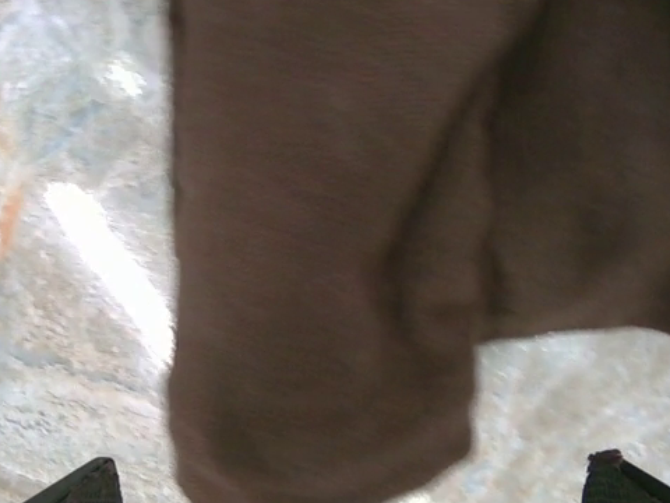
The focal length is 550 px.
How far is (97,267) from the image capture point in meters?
0.208

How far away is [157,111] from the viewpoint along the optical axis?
0.201m

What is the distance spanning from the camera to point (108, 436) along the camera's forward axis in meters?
0.214

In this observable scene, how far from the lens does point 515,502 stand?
0.643 feet

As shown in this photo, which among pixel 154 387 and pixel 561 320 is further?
pixel 154 387

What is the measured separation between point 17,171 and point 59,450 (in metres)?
0.111

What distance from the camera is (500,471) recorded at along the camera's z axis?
0.196 meters

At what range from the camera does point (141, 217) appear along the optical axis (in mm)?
204

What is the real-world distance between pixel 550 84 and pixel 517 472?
134 mm

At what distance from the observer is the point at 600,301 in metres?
0.174

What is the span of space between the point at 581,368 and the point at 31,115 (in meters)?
0.220

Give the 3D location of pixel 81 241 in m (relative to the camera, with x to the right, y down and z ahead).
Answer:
(-0.096, -0.004, 0.208)

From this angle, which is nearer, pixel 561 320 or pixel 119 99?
pixel 561 320

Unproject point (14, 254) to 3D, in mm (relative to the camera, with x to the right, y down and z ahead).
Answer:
(-124, 1, 212)

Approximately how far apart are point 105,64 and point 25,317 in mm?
101

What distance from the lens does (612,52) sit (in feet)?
0.544

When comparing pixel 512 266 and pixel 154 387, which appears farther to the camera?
pixel 154 387
